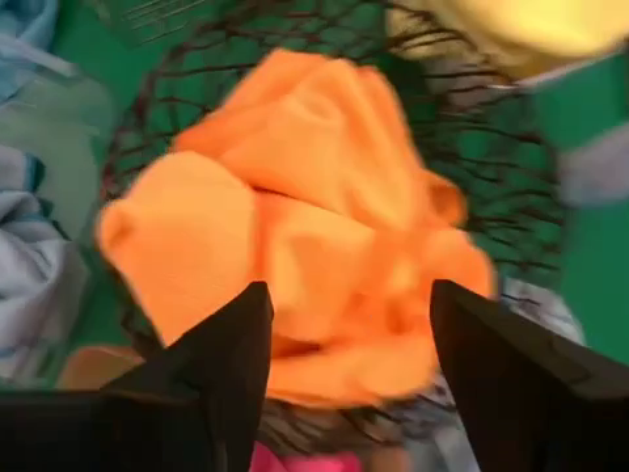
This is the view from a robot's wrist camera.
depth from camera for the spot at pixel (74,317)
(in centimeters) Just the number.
34.5

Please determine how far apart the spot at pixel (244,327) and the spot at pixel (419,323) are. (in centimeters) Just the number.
22.3

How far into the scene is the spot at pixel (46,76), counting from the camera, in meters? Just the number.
0.374

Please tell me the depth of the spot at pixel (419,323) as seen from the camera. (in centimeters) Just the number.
28.2

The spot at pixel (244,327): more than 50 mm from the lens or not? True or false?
True

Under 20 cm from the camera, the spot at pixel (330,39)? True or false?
False

